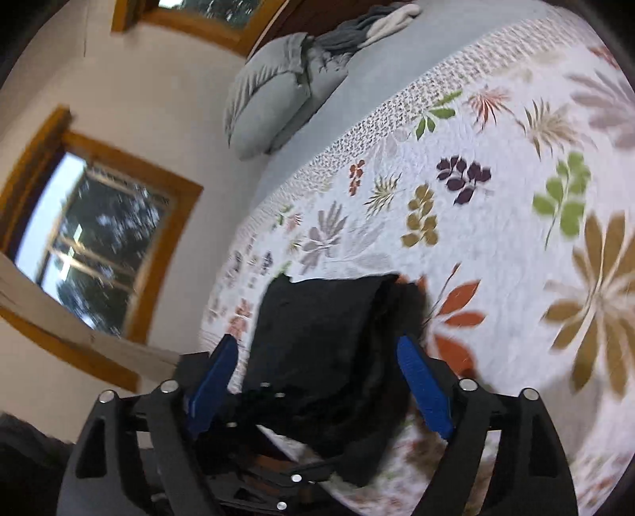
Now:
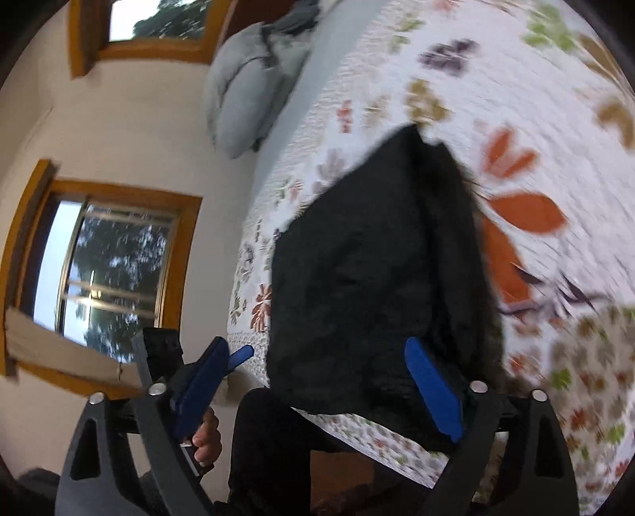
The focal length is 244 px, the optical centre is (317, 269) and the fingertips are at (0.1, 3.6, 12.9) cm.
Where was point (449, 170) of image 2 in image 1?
[402, 313]
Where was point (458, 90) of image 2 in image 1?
[452, 218]
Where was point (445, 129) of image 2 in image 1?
[428, 252]
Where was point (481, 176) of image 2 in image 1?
[437, 313]
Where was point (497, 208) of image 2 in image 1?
[437, 344]
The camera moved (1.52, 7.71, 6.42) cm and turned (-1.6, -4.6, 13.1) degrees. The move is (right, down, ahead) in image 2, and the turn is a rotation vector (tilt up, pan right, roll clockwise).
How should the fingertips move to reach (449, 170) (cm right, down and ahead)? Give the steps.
Match in image 1: (402, 313)
Lens distortion: too large to triangulate
Estimated depth ≈ 15.4 cm
Right of the camera ≈ 10.0 cm
Down from the camera ≈ -7.4 cm
From the fingertips = (right, down, depth) − fingertips = (10.0, -7.4, 15.4) − (0.1, 3.6, 12.9) = (9.9, -11.0, 2.5) cm
Would closing now pinch that exact spot? no
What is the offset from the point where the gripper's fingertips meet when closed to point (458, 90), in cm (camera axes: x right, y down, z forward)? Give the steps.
Match in image 1: (452, 218)
Lens distortion: too large to triangulate
Estimated depth ≈ 16.0 cm
Right of the camera ≈ 13.8 cm
Down from the camera ≈ -17.5 cm
From the fingertips = (right, down, depth) − fingertips = (13.8, -17.5, 16.0) − (0.1, 3.6, 12.9) = (13.7, -21.1, 3.1) cm
Would closing now pinch that exact spot? no
